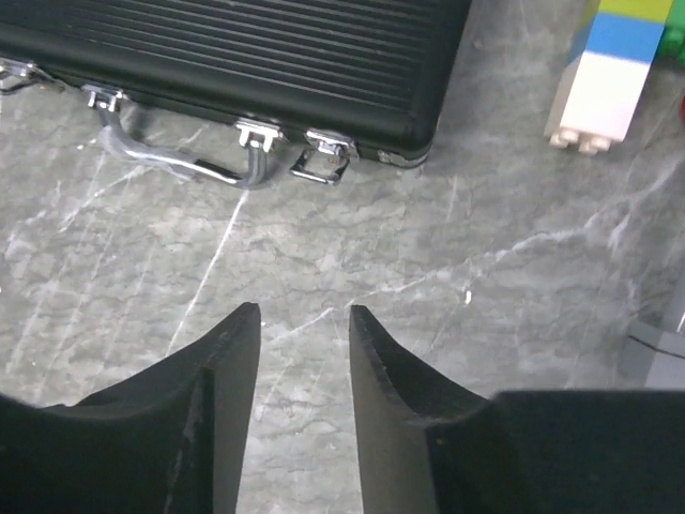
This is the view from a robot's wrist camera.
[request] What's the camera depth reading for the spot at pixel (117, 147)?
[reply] 30.0 centimeters.
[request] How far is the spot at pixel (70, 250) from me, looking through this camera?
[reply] 31.7 centimeters.
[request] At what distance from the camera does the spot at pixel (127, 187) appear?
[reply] 31.2 centimeters.
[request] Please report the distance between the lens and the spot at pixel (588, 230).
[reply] 27.8 centimeters.
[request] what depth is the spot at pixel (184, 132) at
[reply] 30.7 centimeters.
